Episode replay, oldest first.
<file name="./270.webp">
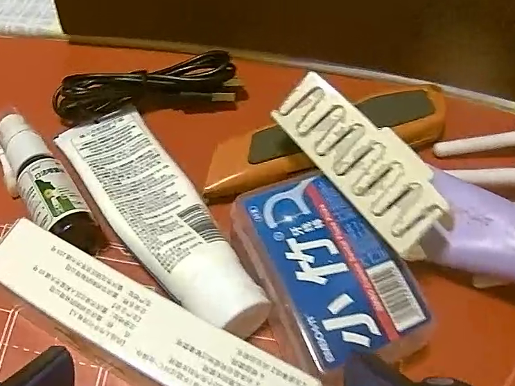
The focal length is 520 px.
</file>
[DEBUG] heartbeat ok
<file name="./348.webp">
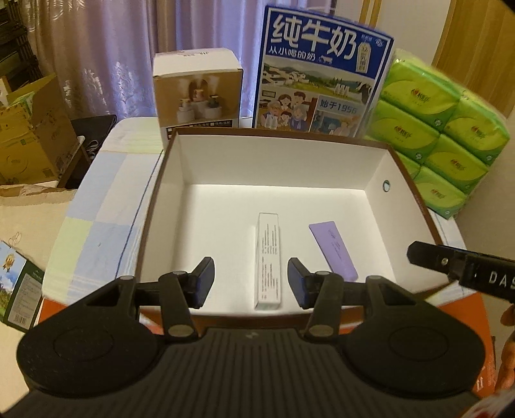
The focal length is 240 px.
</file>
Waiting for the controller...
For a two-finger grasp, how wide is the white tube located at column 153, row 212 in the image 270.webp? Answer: 0.039 m
